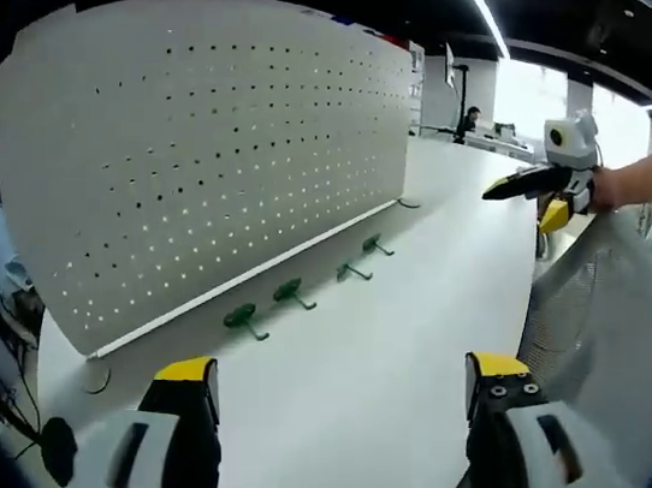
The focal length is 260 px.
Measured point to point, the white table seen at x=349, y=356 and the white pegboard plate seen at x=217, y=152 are 266 mm apart.
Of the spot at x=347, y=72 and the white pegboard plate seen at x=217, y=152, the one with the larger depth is the spot at x=347, y=72.
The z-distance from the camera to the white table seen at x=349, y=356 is 245 mm.
